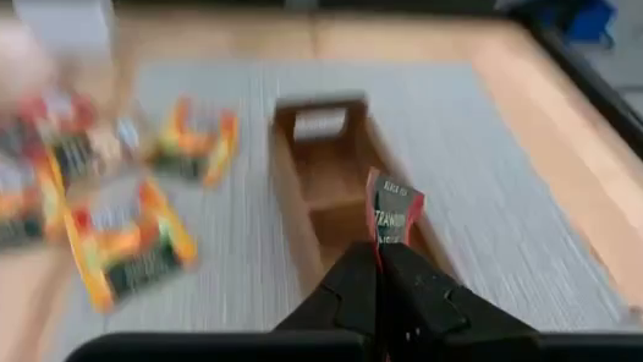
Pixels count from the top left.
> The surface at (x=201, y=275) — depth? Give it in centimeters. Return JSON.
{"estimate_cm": 25.3}
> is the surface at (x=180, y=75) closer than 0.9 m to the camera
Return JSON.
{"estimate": true}
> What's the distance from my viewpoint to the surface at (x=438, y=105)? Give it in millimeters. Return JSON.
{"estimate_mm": 397}
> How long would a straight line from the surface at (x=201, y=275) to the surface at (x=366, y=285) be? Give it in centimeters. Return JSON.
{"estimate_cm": 20.2}
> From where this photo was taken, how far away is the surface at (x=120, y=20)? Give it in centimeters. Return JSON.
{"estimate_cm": 45.1}
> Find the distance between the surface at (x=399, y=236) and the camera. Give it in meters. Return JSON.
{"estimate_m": 0.107}
